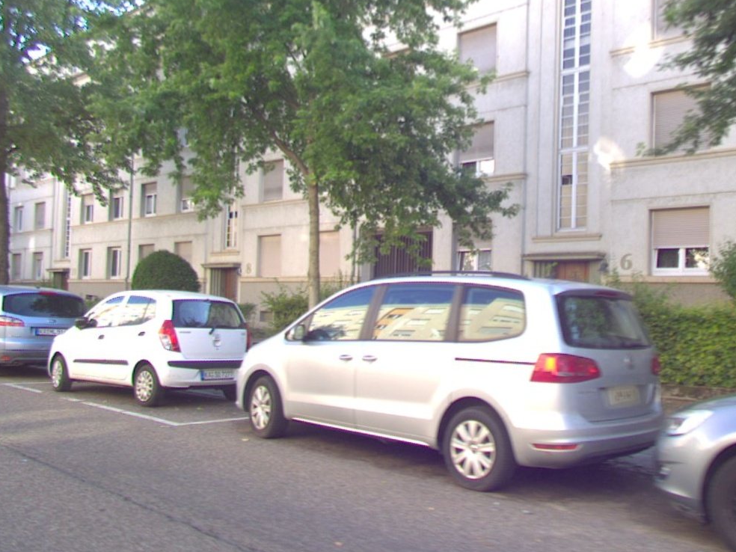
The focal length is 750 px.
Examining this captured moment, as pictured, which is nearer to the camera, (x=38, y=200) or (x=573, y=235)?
(x=573, y=235)

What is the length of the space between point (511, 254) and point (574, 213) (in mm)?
2909

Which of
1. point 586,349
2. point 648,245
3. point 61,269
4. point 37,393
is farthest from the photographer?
point 61,269

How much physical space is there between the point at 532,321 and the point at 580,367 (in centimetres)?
48

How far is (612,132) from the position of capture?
19547 mm

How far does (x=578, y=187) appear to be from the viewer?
2078cm

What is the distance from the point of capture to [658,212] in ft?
60.7

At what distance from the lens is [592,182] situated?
75.1 ft

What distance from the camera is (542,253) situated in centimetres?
2108

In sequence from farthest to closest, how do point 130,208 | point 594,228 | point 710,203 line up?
point 130,208
point 594,228
point 710,203

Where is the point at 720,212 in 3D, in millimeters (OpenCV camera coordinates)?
(8506, -1481, 17141)

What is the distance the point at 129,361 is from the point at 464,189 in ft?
26.4

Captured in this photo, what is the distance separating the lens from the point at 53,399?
35.9 ft

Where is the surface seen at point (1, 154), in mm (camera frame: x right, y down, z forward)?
(-13415, -4385, 29315)

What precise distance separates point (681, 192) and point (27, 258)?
43257 mm

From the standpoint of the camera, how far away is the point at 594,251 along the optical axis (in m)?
19.8

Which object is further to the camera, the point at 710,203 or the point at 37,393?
the point at 710,203

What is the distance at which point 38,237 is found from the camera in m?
48.8

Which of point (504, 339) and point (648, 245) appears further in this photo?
point (648, 245)

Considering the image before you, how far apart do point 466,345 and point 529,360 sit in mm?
625

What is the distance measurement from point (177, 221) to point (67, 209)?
1426 cm

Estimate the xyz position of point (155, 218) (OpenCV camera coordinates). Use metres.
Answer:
(-10.27, -2.75, 37.97)

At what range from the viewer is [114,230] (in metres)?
41.2
